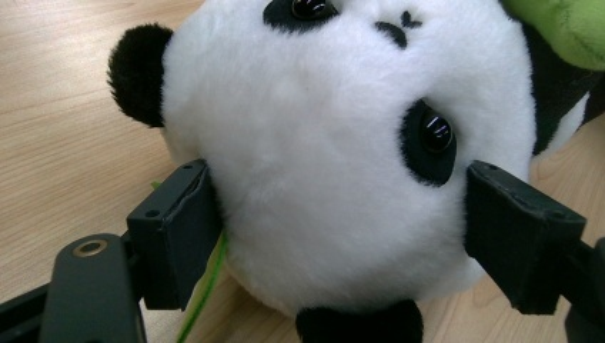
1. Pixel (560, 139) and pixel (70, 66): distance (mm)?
229 millimeters
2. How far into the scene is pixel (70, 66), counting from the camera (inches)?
6.7 inches
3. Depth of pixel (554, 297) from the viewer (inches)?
2.4 inches
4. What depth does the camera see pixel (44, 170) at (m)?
0.135 meters
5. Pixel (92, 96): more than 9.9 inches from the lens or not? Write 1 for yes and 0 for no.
0
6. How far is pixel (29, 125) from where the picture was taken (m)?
0.145 meters
